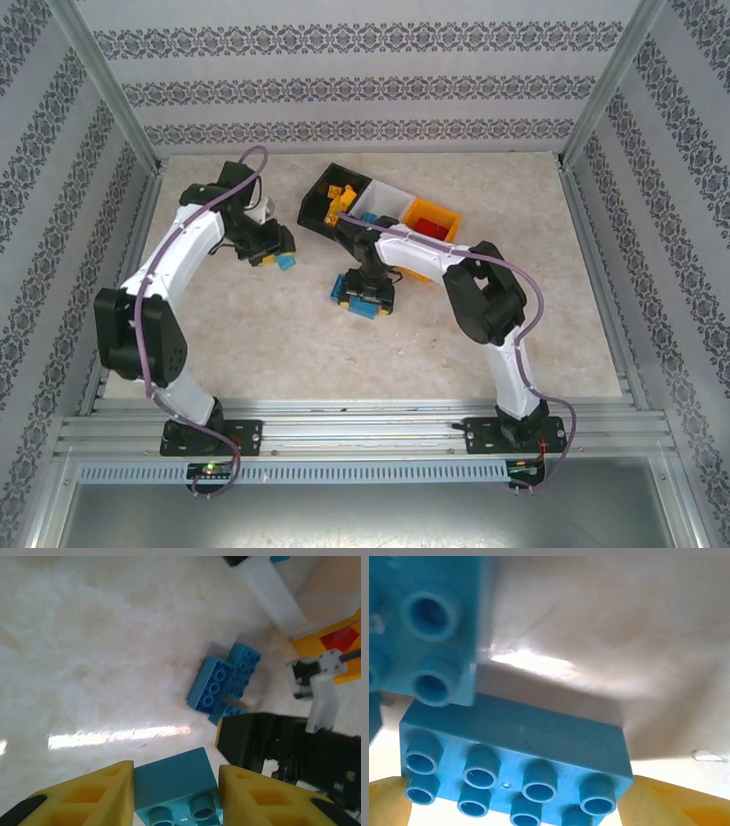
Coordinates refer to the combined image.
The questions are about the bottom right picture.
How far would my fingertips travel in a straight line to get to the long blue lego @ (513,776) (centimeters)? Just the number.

1.4

